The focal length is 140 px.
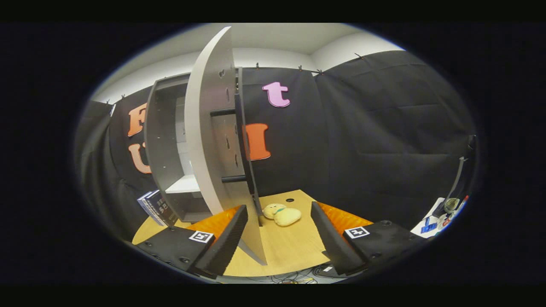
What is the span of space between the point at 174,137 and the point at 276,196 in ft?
2.798

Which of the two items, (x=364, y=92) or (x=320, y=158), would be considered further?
(x=320, y=158)

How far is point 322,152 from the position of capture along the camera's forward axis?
113.8cm

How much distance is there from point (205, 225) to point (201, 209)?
0.739 m

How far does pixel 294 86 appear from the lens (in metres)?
1.043

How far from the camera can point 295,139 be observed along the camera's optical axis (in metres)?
1.087

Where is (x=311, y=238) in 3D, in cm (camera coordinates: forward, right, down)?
(52.3, 16.3, 41.4)

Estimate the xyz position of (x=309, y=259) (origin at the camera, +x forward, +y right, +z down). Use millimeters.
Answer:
(400, 134, 451)

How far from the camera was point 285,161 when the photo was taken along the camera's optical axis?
109.5 centimetres

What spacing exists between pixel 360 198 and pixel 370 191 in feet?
0.401

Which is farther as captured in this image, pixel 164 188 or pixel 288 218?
pixel 288 218

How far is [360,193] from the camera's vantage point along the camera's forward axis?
3.163ft

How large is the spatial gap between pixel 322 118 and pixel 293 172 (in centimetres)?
58.2

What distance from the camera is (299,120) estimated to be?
107.7 cm

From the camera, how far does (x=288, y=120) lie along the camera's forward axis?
3.478 feet

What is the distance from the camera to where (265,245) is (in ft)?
1.712

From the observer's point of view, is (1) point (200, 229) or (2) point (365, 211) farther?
(2) point (365, 211)
